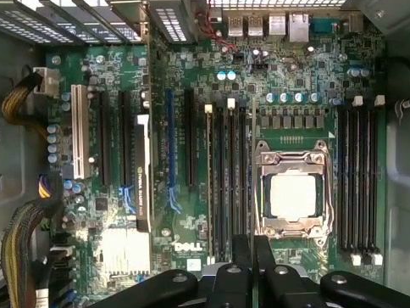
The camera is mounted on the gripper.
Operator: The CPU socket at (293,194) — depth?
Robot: The depth is 31.0cm.
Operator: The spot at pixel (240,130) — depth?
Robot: The depth is 31.1cm.
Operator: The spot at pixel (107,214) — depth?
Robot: The depth is 32.8cm.
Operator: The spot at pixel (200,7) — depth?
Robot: The depth is 26.4cm.
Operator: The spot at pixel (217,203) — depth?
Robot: The depth is 31.8cm.
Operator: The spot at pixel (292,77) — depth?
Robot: The depth is 30.8cm.
